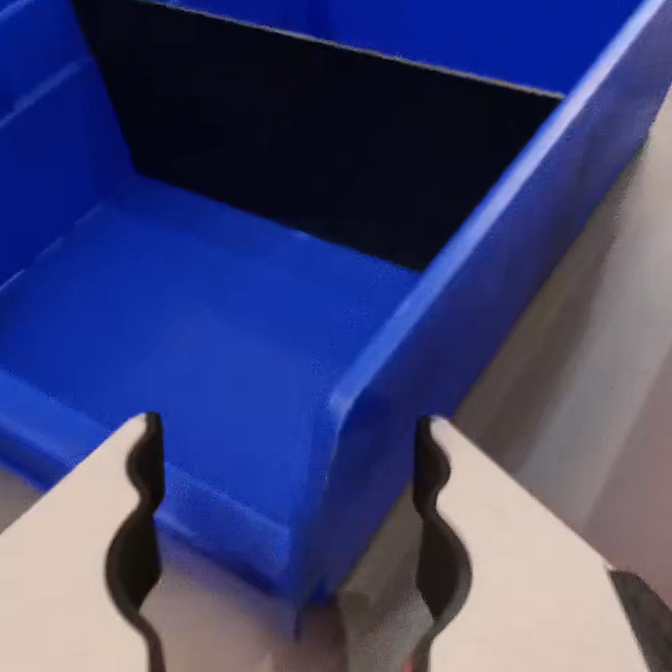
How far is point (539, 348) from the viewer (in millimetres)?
250

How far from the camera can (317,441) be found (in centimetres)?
11.6

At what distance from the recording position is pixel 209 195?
1.032ft

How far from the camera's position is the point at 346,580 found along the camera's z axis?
18.9 cm

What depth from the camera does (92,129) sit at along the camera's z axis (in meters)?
0.31

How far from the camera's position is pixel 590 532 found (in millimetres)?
198

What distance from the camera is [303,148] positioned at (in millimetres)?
268

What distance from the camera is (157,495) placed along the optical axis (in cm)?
12.4

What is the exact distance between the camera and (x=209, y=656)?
0.17m
